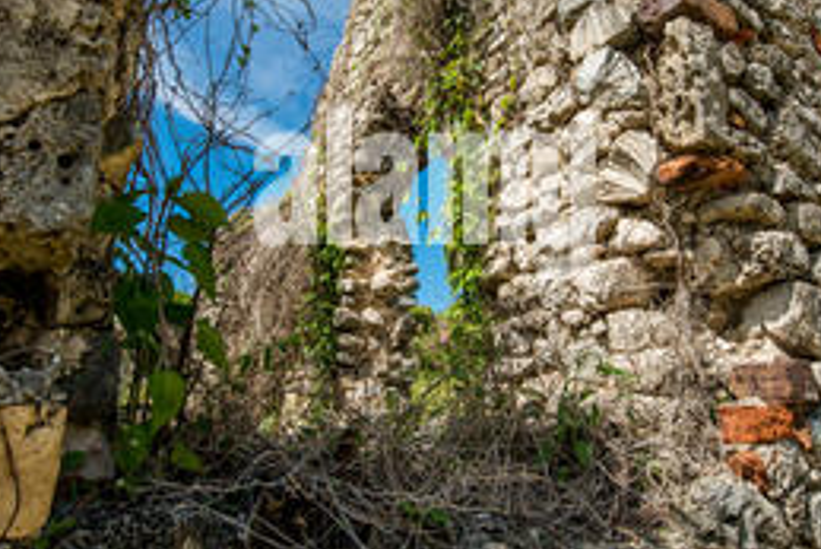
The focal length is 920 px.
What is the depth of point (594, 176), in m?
2.043
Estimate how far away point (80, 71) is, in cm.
107.4
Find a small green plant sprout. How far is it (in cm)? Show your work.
Location: (160, 318)
Opposite edges: (144, 477), (169, 182)
Span in pixels = √((169 − 144)² + (477 − 182)²) = 296 px
Actual span ≈ 37.7 cm
Depth = focal length × actual span ÷ span in pixels = 920 × 37.7 ÷ 296 = 117.2 cm
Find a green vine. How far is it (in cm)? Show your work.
Location: (458, 223)
Opposite edges: (458, 17), (464, 391)
Span in pixels = √((464 − 458)² + (391 − 17)²) = 374 px
Actual span ≈ 100.7 cm
Depth = focal length × actual span ÷ span in pixels = 920 × 100.7 ÷ 374 = 247.7 cm
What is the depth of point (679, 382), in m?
1.788
